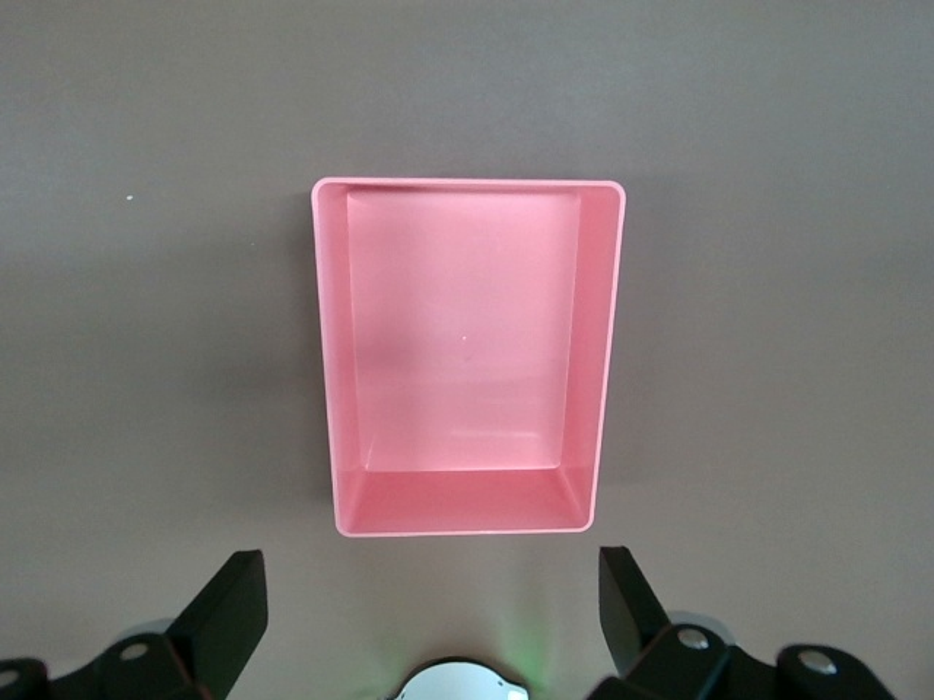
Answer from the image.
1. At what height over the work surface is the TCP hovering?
409 mm
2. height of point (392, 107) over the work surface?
0 mm
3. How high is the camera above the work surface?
544 mm
